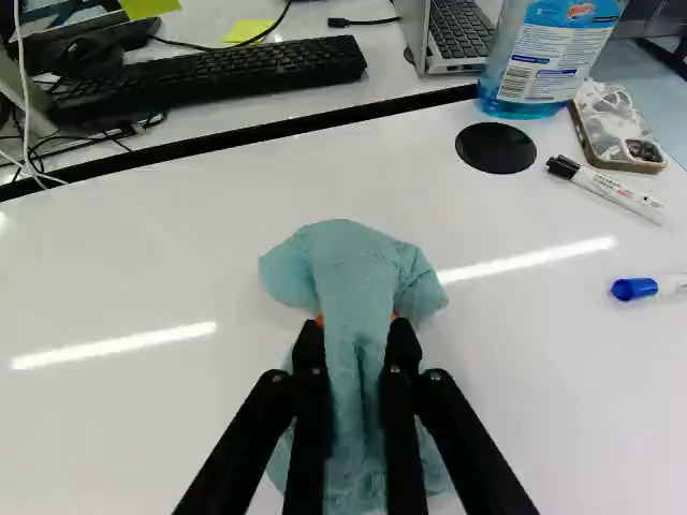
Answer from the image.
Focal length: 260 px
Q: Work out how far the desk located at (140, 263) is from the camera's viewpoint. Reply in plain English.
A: From where the picture was taken, the desk located at (140, 263) is about 24.6 cm away.
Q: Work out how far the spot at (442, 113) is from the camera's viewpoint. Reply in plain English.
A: From where the picture was taken, the spot at (442, 113) is about 32.9 cm away.
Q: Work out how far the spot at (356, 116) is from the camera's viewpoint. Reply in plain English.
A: From where the picture was taken, the spot at (356, 116) is about 34.6 cm away.
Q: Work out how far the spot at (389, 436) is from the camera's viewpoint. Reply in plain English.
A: From where the picture was taken, the spot at (389, 436) is about 9.8 cm away.
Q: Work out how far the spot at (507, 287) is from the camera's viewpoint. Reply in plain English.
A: From where the picture was taken, the spot at (507, 287) is about 21.6 cm away.
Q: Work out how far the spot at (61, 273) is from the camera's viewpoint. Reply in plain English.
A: From where the picture was taken, the spot at (61, 273) is about 24.6 cm away.
